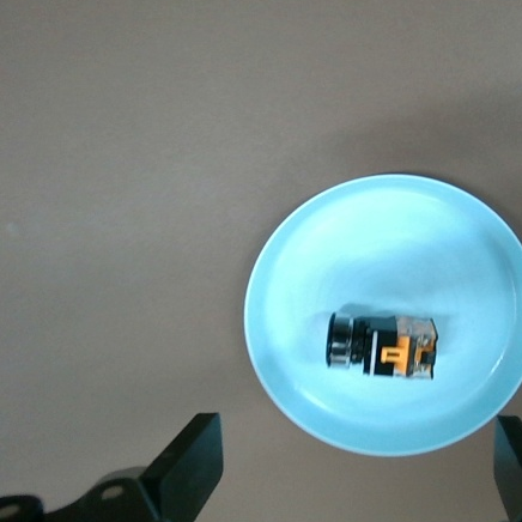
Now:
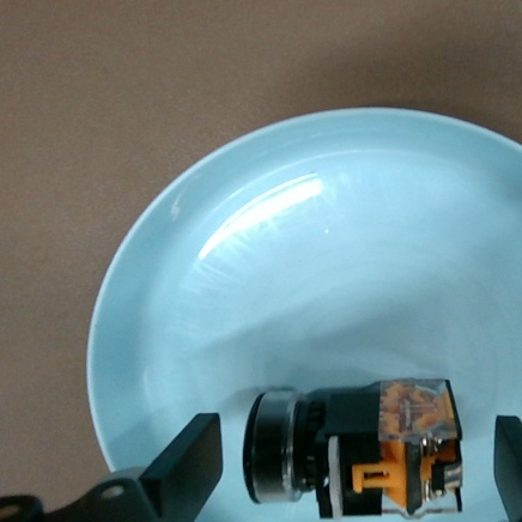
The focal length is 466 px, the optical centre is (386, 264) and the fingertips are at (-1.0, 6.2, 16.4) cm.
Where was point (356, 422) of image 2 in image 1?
[386, 326]
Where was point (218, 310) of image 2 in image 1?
[311, 270]
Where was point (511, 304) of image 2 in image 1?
[467, 277]
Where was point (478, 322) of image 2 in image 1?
[449, 285]
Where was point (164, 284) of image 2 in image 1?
[284, 256]
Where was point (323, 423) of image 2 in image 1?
[369, 326]
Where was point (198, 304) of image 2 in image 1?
[301, 266]
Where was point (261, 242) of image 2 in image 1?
[337, 238]
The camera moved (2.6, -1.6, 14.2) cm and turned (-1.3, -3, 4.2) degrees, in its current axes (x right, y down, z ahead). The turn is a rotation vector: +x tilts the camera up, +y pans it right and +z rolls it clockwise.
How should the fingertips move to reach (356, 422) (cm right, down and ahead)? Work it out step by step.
Same point in image 1: (386, 326)
Lens distortion: small
With the camera's turn undone = (386, 326) rotated by (1.3, 3, -4.2) degrees = (415, 314)
Shift in y = 314 − 422 = -108 px
Pixels from centre = 314 − 264 = 50 px
Depth = (focal length × move down − pixels from centre × move ahead) ÷ shift = (466 × (-1.6) − 50 × 14.2) ÷ (-108) = (-745.6 − 710) ÷ (-108) = -1455.6 ÷ (-108) = 13.5 cm
Right of the camera = (x − centre x) × depth ÷ focal length = (356 − 386) × 13.5 ÷ 466 = -0.9 cm
Down from the camera = (y − centre y) × depth ÷ focal length = (422 − 264) × 13.5 ÷ 466 = 4.6 cm
From the fingertips = (right, down, depth) − fingertips = (-0.9, 4.6, 13.5) − (-1.0, 6.2, 16.4) = (0.1, -1.6, -2.9) cm
Is that point where the fingertips would close? no
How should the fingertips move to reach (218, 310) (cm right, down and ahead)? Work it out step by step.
Same point in image 1: (311, 270)
Lens distortion: small
With the camera's turn undone = (311, 270) rotated by (1.3, 3, -4.2) degrees = (336, 264)
Shift in x = 336 − 218 = 118 px
Pixels from centre = 336 − 386 = -50 px
Depth = (focal length × move right − pixels from centre × move ahead) ÷ shift = (466 × 2.6 − (-50) × 14.2) ÷ 118 = (1211.6 − (-710)) ÷ 118 = 1921.6 ÷ 118 = 16.3 cm
Right of the camera = (x − centre x) × depth ÷ focal length = (218 − 386) × 16.3 ÷ 466 = -5.9 cm
Down from the camera = (y − centre y) × depth ÷ focal length = (310 − 264) × 16.3 ÷ 466 = 1.6 cm
From the fingertips = (right, down, depth) − fingertips = (-5.9, 1.6, 16.3) − (-1.0, 6.2, 16.4) = (-4.9, -4.6, -0.1) cm
Is that point where the fingertips would close? no
